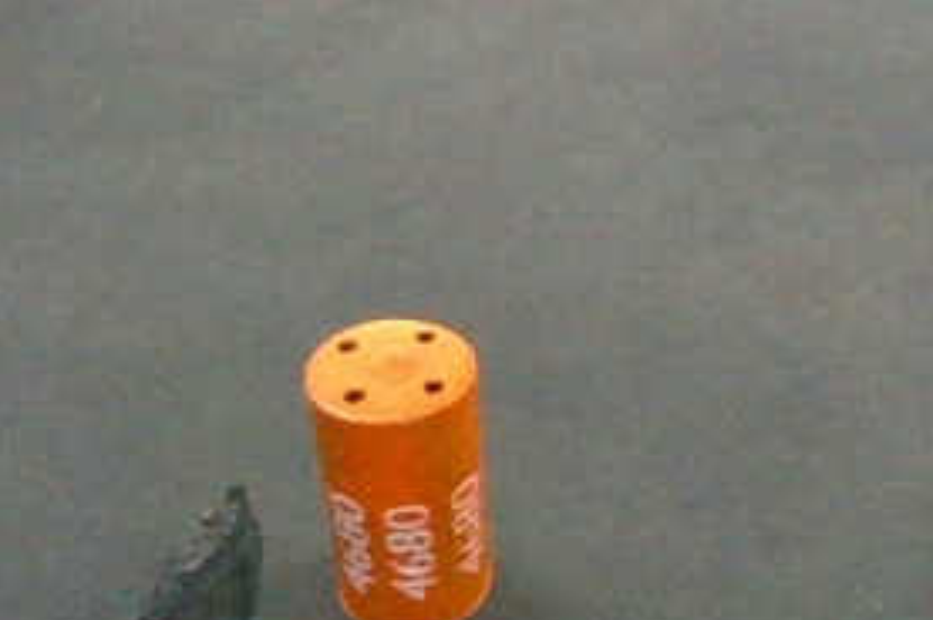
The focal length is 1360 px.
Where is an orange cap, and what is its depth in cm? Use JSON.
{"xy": [392, 382], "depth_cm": 35.2}
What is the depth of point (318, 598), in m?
0.394
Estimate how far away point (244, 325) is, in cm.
51.9
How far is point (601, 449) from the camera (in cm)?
45.7
